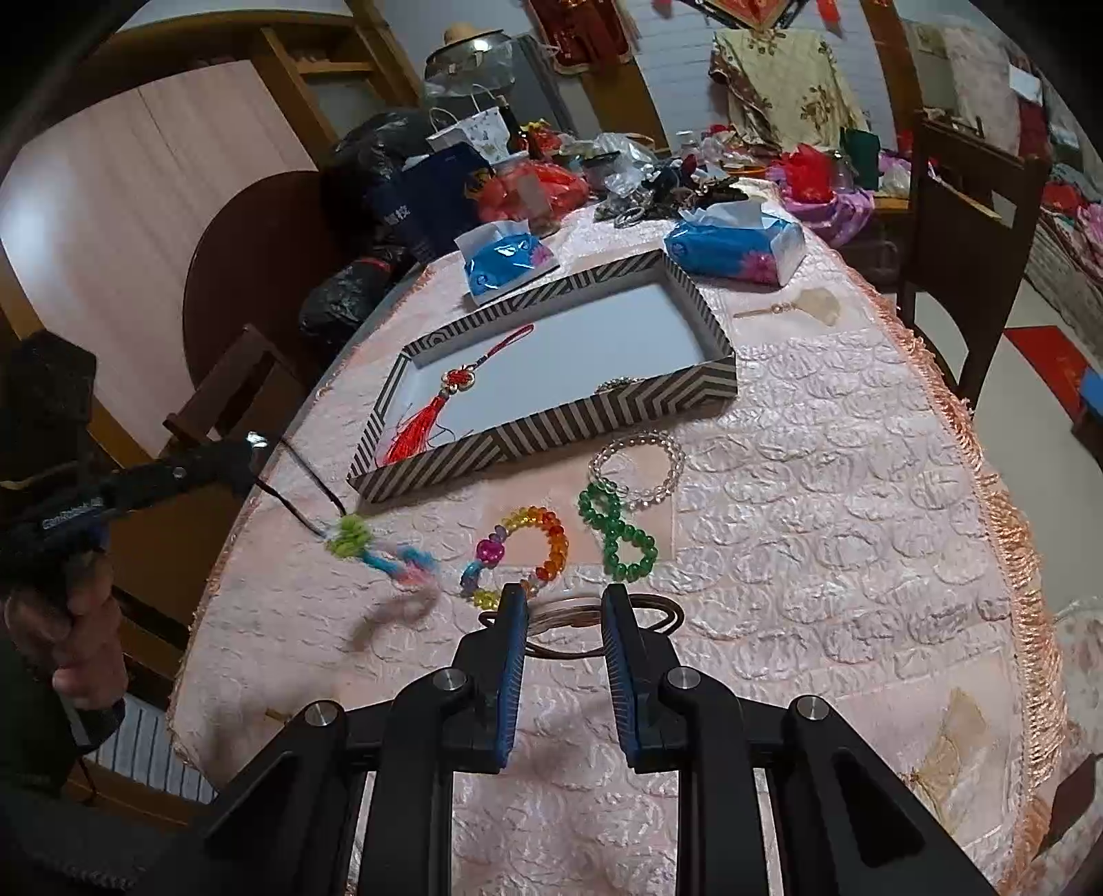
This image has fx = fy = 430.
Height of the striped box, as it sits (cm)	3.2
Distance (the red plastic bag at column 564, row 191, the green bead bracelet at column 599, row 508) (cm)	73.9
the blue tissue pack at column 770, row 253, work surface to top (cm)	5.2
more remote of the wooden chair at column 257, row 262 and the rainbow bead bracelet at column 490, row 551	wooden chair
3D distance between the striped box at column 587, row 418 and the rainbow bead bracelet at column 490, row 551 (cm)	11.4
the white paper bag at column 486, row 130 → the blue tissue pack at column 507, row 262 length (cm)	71.0
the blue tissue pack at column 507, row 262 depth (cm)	54.3
